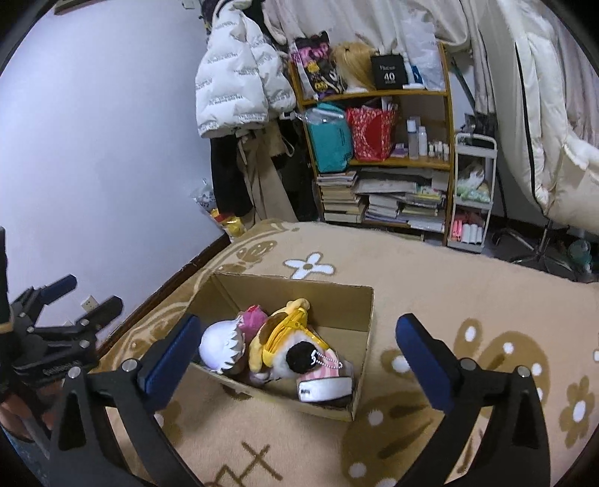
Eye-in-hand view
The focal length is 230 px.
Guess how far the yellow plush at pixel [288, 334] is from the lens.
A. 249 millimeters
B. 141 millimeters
A. 249 millimeters
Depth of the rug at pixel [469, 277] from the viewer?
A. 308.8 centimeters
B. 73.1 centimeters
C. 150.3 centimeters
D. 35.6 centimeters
D. 35.6 centimeters
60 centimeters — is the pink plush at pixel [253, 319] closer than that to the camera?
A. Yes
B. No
A. Yes
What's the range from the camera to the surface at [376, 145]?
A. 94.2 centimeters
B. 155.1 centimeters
A. 94.2 centimeters
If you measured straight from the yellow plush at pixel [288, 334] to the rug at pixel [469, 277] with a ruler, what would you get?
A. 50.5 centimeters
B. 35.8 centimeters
B. 35.8 centimeters
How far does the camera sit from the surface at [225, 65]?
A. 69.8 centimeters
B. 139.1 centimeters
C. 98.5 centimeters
A. 69.8 centimeters
